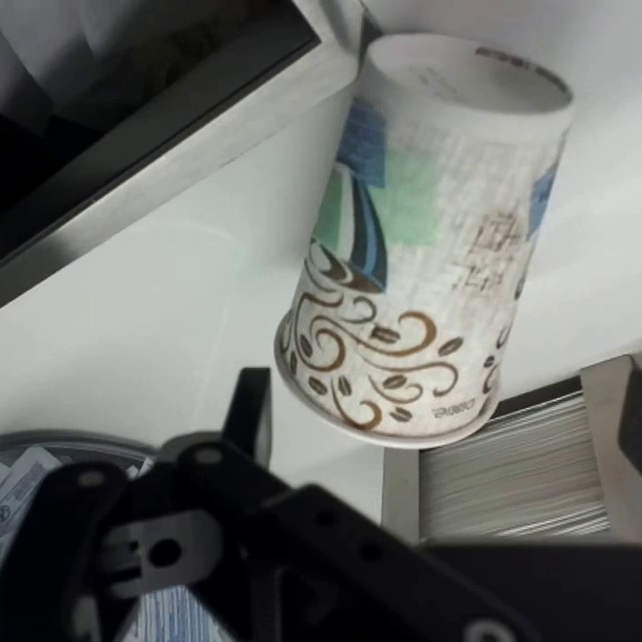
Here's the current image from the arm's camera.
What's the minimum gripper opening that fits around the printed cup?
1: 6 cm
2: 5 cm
1: 6 cm

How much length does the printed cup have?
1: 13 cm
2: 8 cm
1: 13 cm

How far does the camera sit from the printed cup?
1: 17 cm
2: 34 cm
1: 17 cm

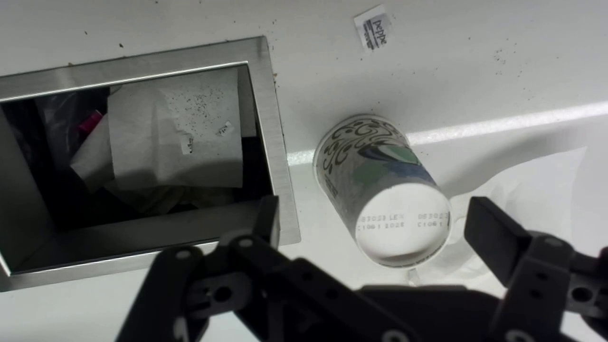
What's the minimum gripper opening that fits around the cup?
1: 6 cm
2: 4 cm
1: 6 cm

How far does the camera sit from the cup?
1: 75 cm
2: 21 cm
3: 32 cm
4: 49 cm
2: 21 cm

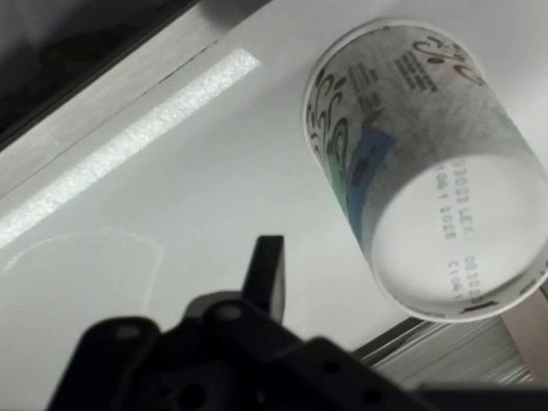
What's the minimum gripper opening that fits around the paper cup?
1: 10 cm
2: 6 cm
2: 6 cm

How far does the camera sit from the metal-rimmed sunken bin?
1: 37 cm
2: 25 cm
2: 25 cm

